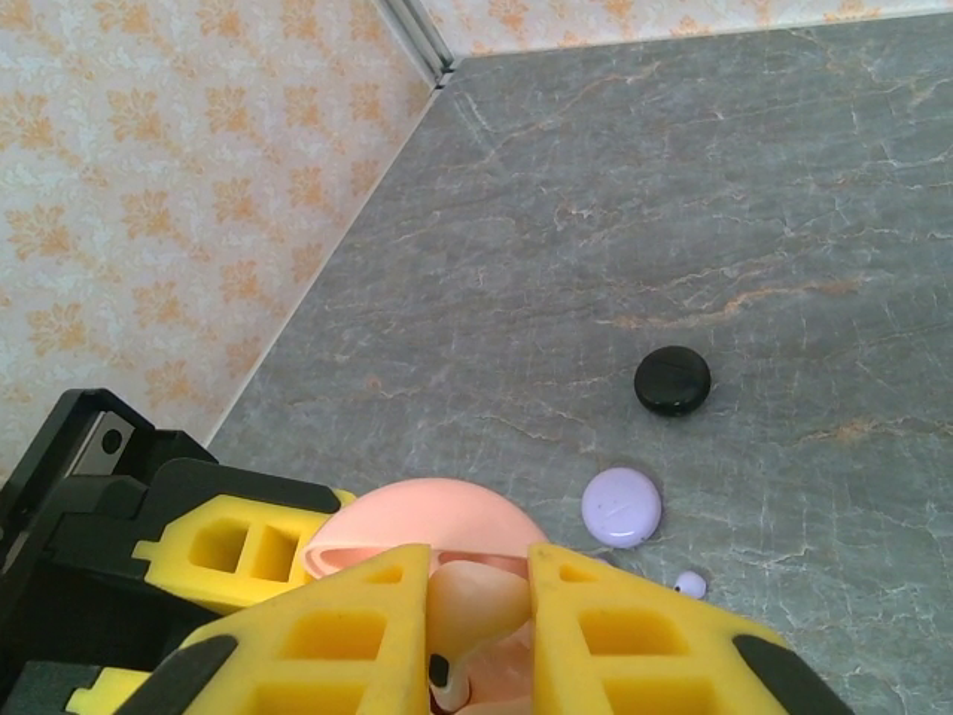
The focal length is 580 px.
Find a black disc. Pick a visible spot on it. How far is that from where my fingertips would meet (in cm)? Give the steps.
Where the fingertips would meet: at (484, 571), depth ≈ 9.3 cm
Black disc: at (675, 379), depth ≈ 37.7 cm
Ahead = object depth - fingertip depth = 37.7 - 9.3 = 28.4 cm
Right of the fingertips ≈ 12.5 cm
Down from the fingertips ≈ -1.8 cm
Distance = sqrt(ahead^2 + right^2 + down^2) = sqrt(28.4^2 + 12.5^2 + (-1.8)^2) = 31.1 cm
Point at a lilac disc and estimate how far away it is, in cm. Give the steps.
Location: (621, 508)
Edges: (581, 507), (661, 507)
Apparent size = 661 - 581 = 80 px
True size ≈ 4.9 cm
Depth = focal length * true size / apparent size = 580 * 4.9 / 80 = 35.5 cm
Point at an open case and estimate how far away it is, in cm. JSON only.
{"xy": [426, 520], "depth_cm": 9.8}
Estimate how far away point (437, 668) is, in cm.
8.7
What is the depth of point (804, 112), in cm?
45.2
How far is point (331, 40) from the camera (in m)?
0.705
